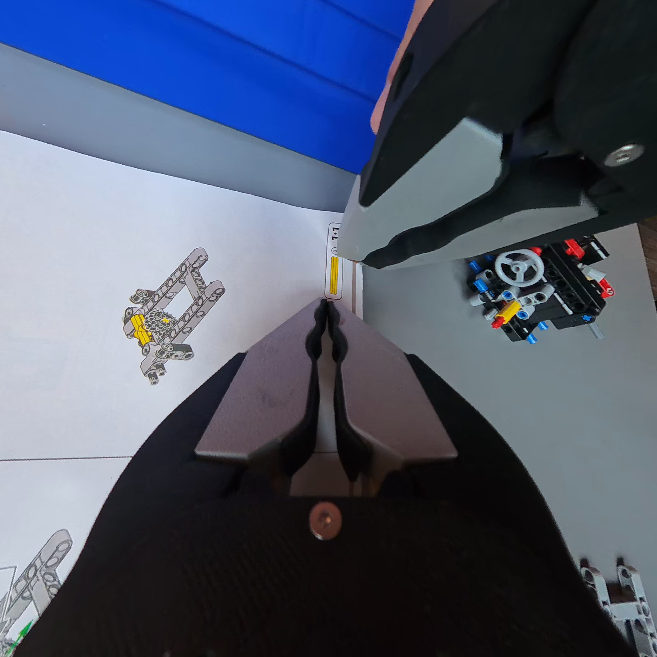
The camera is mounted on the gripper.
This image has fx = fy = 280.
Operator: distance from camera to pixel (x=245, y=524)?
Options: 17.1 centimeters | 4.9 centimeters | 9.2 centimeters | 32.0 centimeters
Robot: 4.9 centimeters
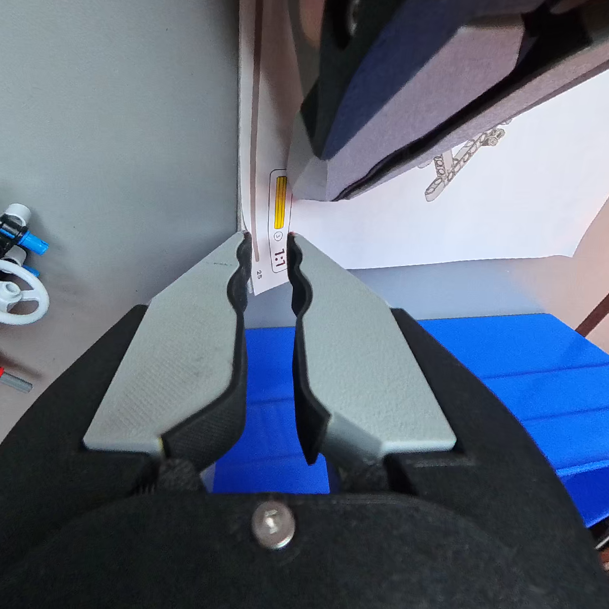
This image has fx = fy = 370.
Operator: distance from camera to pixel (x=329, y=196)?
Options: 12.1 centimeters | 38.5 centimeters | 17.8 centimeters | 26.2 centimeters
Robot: 12.1 centimeters
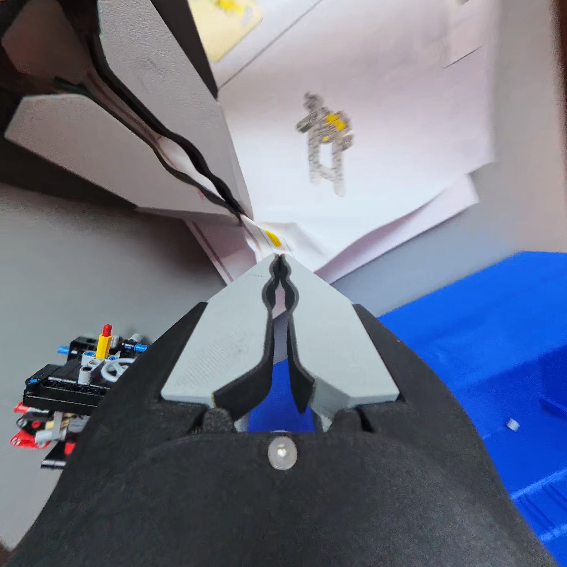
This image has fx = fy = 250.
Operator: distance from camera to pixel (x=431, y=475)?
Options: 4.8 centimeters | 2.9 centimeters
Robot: 4.8 centimeters
